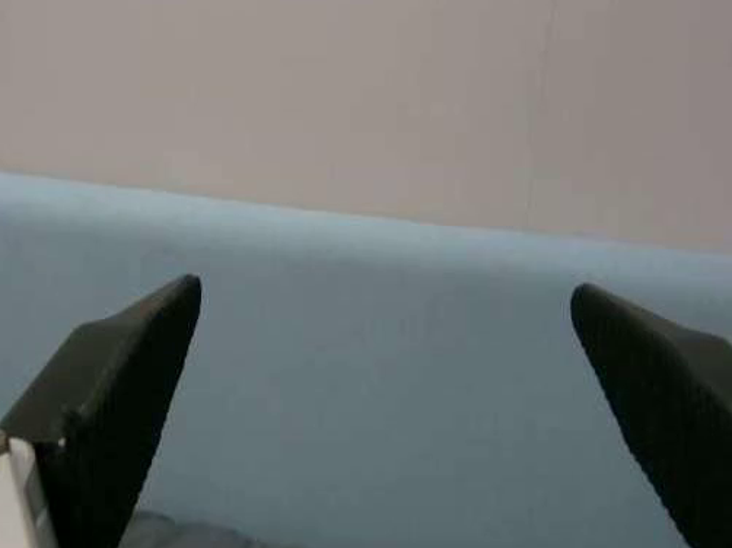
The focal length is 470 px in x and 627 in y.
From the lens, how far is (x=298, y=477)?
2.341 ft

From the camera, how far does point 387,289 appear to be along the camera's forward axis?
2.196ft

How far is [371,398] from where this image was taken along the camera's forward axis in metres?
0.69

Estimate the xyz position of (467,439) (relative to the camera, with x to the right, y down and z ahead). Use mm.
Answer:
(146, 181, 686)

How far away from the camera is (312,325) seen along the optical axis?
68.3cm

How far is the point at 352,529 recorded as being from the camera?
2.364 feet

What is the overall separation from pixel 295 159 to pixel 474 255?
0.28 metres

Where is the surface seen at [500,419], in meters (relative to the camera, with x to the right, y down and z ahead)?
(0.192, 0.157, 0.678)

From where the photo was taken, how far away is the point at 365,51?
2.209 feet

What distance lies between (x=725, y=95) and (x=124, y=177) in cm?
86.7

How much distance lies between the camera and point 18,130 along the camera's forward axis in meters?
0.71

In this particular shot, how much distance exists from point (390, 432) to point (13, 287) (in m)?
0.61

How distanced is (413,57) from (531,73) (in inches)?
6.47

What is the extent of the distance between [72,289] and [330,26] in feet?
1.60

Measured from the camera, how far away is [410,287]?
2.193 ft

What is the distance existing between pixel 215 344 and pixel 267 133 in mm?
249

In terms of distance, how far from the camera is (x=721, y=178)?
0.68 m

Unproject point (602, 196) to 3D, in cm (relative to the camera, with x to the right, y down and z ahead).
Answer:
(33.7, -8.3, 68.9)
